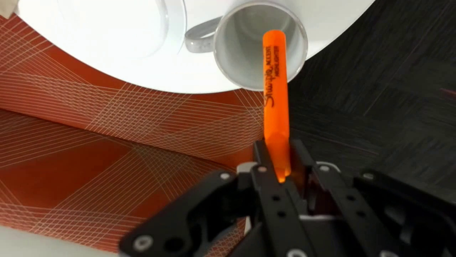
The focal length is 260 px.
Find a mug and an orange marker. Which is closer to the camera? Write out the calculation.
Mug: at (254, 17), depth ≈ 33.1 cm
Orange marker: at (274, 46), depth ≈ 19.3 cm
Depths: 19.3 < 33.1
Answer: orange marker
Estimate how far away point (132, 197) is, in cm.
79.9
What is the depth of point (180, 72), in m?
0.413
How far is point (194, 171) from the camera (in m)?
0.908
